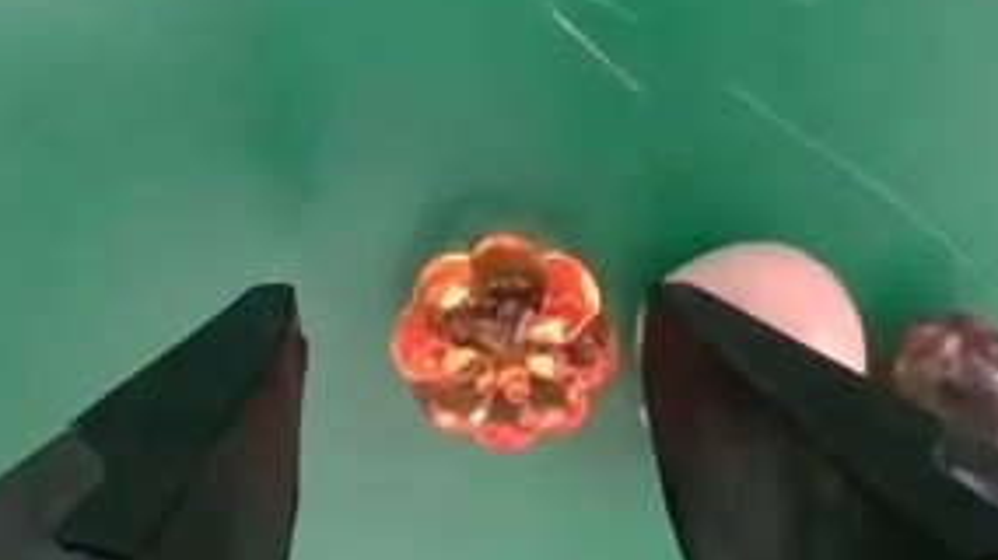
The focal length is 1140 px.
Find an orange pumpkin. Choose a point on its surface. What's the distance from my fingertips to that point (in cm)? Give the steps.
Where the fingertips would meet: pixel (473, 341), depth ≈ 11.0 cm
Orange pumpkin: pixel (506, 337), depth ≈ 12.3 cm
Forward = object depth - fingertip depth = 12.3 - 11.0 = 1.3 cm
Right of the fingertips ≈ 0.5 cm
Down from the fingertips ≈ 0.2 cm
Total distance = √(forward² + right² + down²) = √(1.3² + 0.5² + 0.2²) = 1.4 cm
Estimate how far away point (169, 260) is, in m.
0.129
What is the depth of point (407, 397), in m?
0.136
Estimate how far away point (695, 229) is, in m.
0.130
